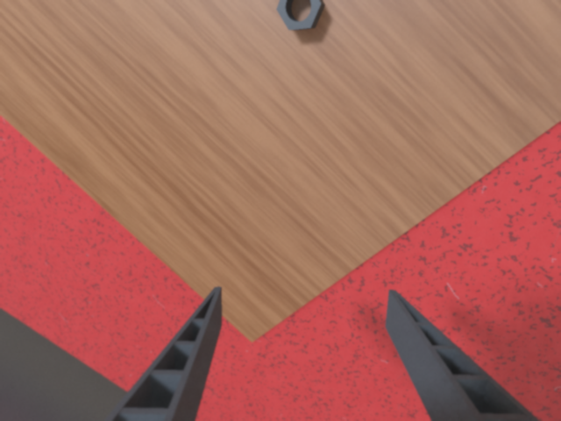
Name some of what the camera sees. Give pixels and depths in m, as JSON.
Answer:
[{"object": "nut", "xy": [291, 19], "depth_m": 0.175}]

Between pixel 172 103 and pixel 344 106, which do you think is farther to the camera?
pixel 172 103

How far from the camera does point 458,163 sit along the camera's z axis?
0.188m

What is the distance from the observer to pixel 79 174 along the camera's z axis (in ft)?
0.911

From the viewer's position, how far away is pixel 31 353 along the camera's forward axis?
47.6 cm

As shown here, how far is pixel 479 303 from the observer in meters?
0.219

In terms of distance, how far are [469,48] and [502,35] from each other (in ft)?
0.044

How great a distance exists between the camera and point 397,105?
18.5 cm

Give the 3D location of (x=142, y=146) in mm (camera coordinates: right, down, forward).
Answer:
(-95, -44, 248)

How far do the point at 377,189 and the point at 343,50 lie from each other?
0.252ft

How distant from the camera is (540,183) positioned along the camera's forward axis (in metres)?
0.181

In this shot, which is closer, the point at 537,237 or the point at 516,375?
the point at 537,237

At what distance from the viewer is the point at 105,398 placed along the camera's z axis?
471mm

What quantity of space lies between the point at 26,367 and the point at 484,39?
1.913 feet

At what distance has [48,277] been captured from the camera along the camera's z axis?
352 millimetres

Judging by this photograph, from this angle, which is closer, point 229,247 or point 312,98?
point 312,98

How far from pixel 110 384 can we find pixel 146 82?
435 mm

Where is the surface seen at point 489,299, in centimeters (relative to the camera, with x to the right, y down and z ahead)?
(12.5, 5.3, 21.6)
